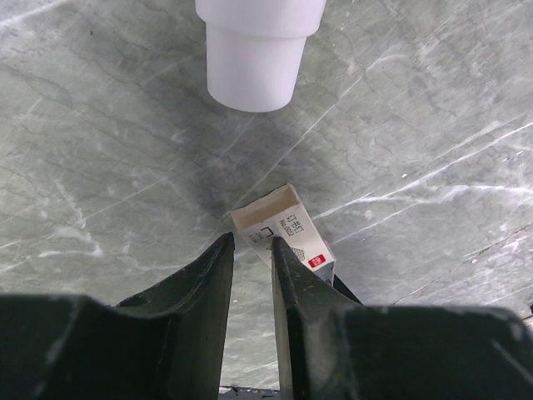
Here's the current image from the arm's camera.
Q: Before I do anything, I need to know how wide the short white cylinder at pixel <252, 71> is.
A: 0.023 m
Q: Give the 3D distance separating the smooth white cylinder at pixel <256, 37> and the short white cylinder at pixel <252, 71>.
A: 0.008 m
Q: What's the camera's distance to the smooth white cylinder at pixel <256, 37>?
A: 0.072 m
